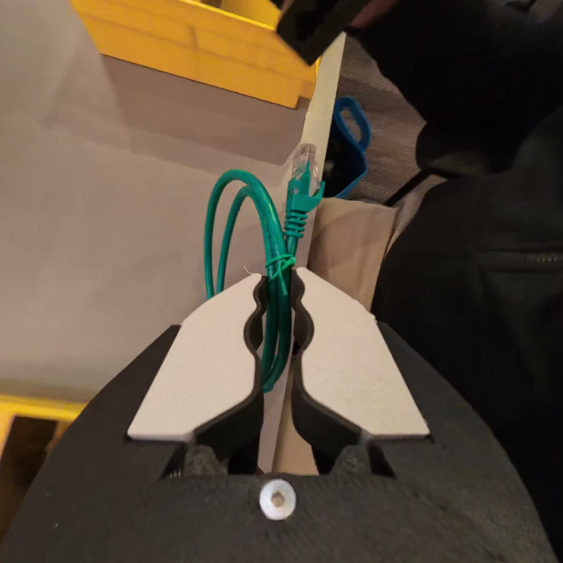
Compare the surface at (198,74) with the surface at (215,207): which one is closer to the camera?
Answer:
the surface at (215,207)
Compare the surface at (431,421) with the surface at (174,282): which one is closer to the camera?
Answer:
the surface at (431,421)
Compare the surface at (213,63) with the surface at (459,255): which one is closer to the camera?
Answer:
the surface at (459,255)
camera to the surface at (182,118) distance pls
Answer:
39.5 centimetres
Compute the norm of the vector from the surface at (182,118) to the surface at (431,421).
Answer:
44.3 centimetres
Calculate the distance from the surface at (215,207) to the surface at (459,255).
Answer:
21.0 centimetres
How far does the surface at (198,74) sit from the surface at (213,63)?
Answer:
3.3 centimetres
